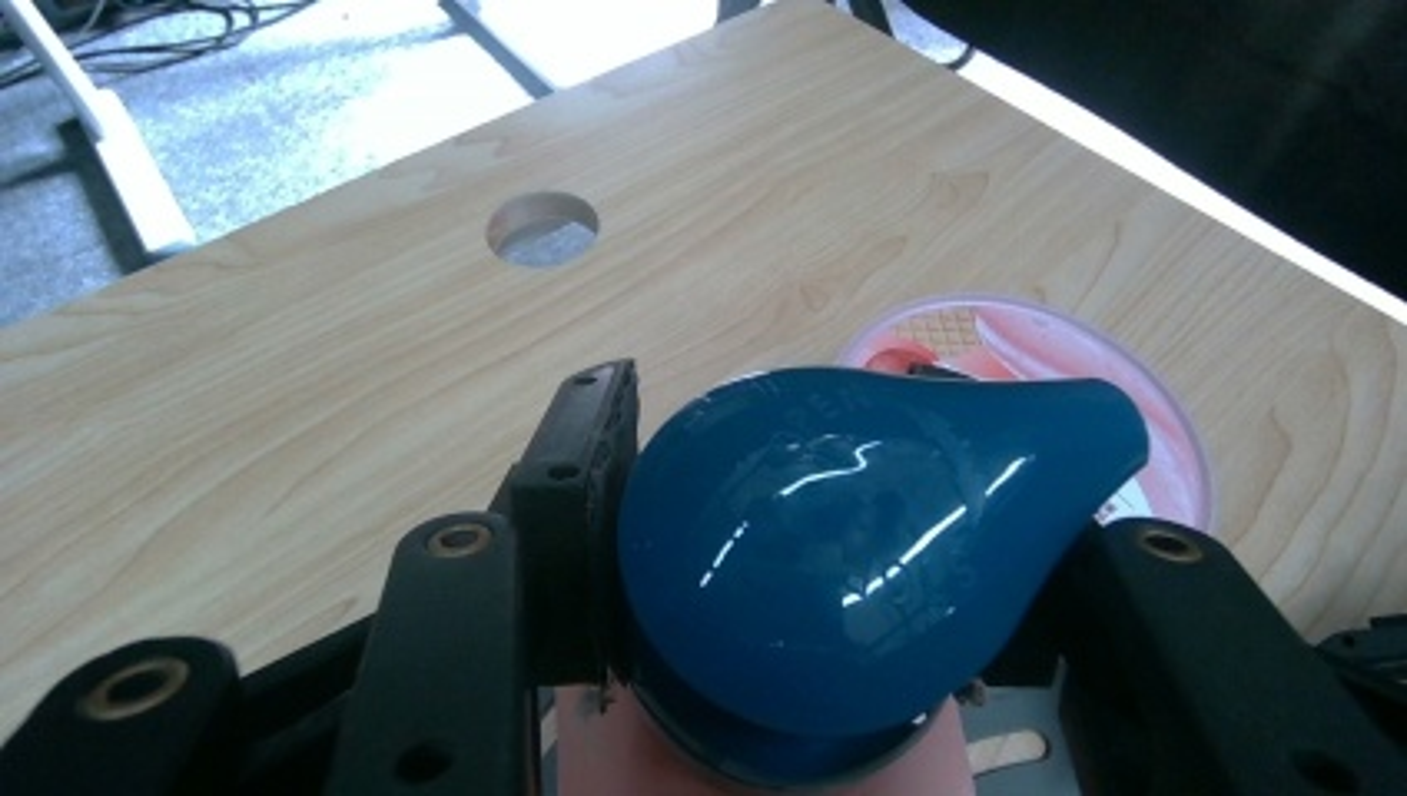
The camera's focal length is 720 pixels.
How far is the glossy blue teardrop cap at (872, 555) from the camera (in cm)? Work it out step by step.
Real size ≈ 4.6 cm
Opposite edges: (617, 542), (1052, 565)
Size in pixels = √((1052 - 617)² + (565 - 542)²) = 436 px
Distance = focal length · real size / size in pixels = 720 · 4.6 / 436 = 7.6 cm
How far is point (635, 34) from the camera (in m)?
1.536
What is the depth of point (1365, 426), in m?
0.272
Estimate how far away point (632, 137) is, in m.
0.361
